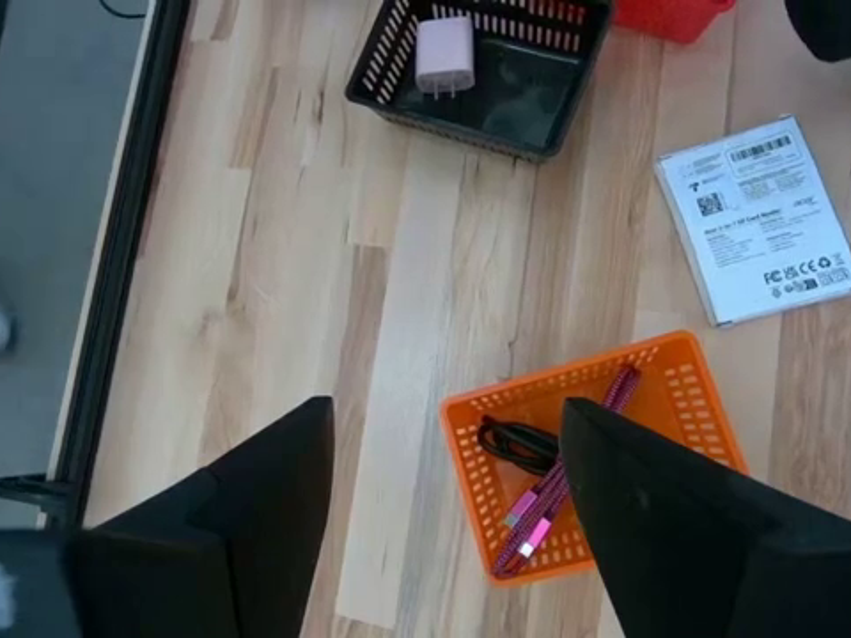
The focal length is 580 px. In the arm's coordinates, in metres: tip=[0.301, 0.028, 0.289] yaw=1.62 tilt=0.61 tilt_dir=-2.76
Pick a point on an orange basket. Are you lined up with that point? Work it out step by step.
Orange basket: at (607, 383)
Where the gripper would land if lowered vertically: (514, 444)
Offset right in the image ≈ 0.062 m
Offset up in the image ≈ 0.039 m
Image right, in the arm's axes = (cos(yaw), sin(yaw)) = (cos(1.62), sin(1.62)) = (-0.049, 0.999)
Image up, in the arm's axes = (-sin(yaw), cos(yaw)) = (-0.999, -0.049)
Move = offset right * image right + offset up * image up = 0.062 * (-0.049, 0.999) + 0.039 * (-0.999, -0.049) = (-0.042, 0.060) m
Goal = tip + move = (0.301, 0.028) + (-0.042, 0.060) = (0.259, 0.088) m
Distance to move = sqrt((-0.042)^2 + 0.060^2) = 0.073 m
Lined up (within 0.02 m)? 0.073 >= 0.02, so no
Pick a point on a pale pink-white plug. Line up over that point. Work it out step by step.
Pale pink-white plug: at (445, 50)
Where the gripper would land if lowered vertically: (514, 444)
Offset right in the image ≈ -0.033 m
Offset up in the image ≈ 0.281 m
Image right, in the arm's axes = (cos(yaw), sin(yaw)) = (cos(1.62), sin(1.62)) = (-0.049, 0.999)
Image up, in the arm's axes = (-sin(yaw), cos(yaw)) = (-0.999, -0.049)
Move = offset right * image right + offset up * image up = -0.033 * (-0.049, 0.999) + 0.281 * (-0.999, -0.049) = (-0.279, -0.047) m
Goal = tip + move = (0.301, 0.028) + (-0.279, -0.047) = (0.022, -0.019) m
Distance to move = sqrt((-0.279)^2 + (-0.047)^2) = 0.283 m
Lined up before moving (within 0.02 m)? 0.283 >= 0.02, so no
